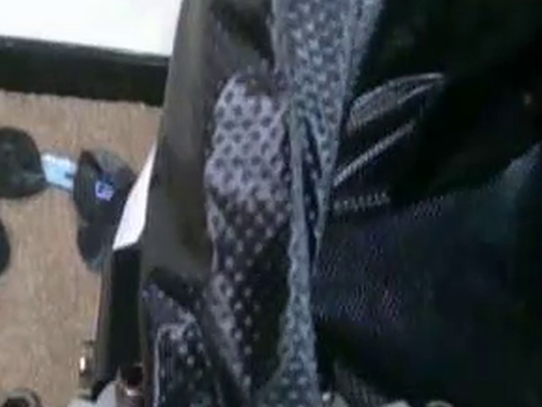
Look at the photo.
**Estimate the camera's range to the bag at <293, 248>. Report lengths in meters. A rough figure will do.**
The depth is 0.08m.

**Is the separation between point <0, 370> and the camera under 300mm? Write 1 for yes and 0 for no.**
0

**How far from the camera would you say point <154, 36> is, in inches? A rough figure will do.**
Around 23in.

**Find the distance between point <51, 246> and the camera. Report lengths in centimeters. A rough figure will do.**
It's about 54cm away.

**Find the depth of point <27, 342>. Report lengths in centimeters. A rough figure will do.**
Depth: 49cm.

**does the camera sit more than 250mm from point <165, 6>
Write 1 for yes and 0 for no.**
1

